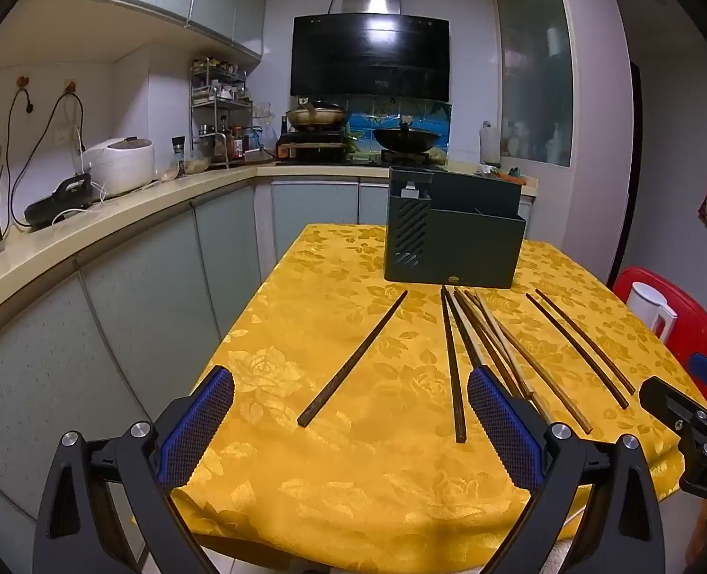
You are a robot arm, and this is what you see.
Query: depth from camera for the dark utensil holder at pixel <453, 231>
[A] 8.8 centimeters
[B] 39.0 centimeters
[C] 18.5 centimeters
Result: B
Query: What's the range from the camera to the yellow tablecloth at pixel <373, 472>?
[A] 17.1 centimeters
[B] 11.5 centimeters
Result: A
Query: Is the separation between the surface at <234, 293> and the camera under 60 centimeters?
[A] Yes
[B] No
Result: B
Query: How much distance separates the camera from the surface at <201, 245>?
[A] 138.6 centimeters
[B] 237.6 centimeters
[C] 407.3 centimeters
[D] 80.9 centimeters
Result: D
